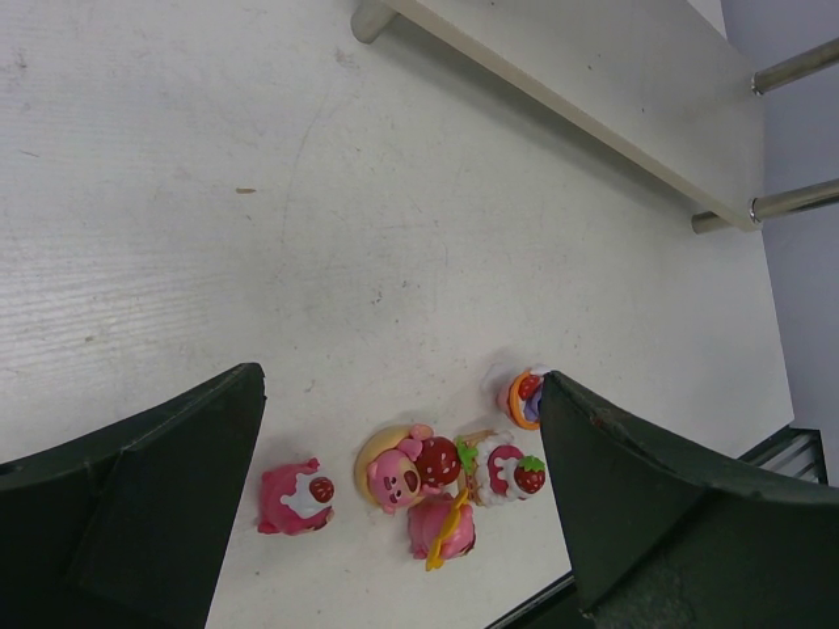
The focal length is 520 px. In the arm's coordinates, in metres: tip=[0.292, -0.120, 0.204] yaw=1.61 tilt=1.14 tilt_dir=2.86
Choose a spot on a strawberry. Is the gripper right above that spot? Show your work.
Strawberry: at (528, 475)
Where the gripper would land: (233, 387)
Error right in the picture ~ 0.179 m
Error up in the picture ~ -0.055 m
Picture right, in the arm's axes = (cos(yaw), sin(yaw)) = (cos(1.61), sin(1.61)) = (-0.039, 0.999)
Picture up, in the arm's axes = (-sin(yaw), cos(yaw)) = (-0.999, -0.039)
Move = error right * picture right + error up * picture up = 0.179 * (-0.039, 0.999) + (-0.055) * (-0.999, -0.039) = (0.048, 0.181) m
New position = tip + move = (0.292, -0.120) + (0.048, 0.181) = (0.340, 0.061) m
Distance to move = sqrt(0.048**2 + 0.181**2) = 0.187 m
Lined up (within 0.02 m)? 0.187 >= 0.02, so no
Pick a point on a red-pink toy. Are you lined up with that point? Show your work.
Red-pink toy: at (295, 497)
Where the gripper would land: (233, 387)
Error right in the picture ~ 0.023 m
Error up in the picture ~ -0.057 m
Picture right, in the arm's axes = (cos(yaw), sin(yaw)) = (cos(1.61), sin(1.61)) = (-0.039, 0.999)
Picture up, in the arm's axes = (-sin(yaw), cos(yaw)) = (-0.999, -0.039)
Move = error right * picture right + error up * picture up = 0.023 * (-0.039, 0.999) + (-0.057) * (-0.999, -0.039) = (0.056, 0.025) m
New position = tip + move = (0.292, -0.120) + (0.056, 0.025) = (0.348, -0.095) m
Distance to move = sqrt(0.056**2 + 0.025**2) = 0.061 m
Lined up (within 0.02 m)? 0.061 >= 0.02, so no
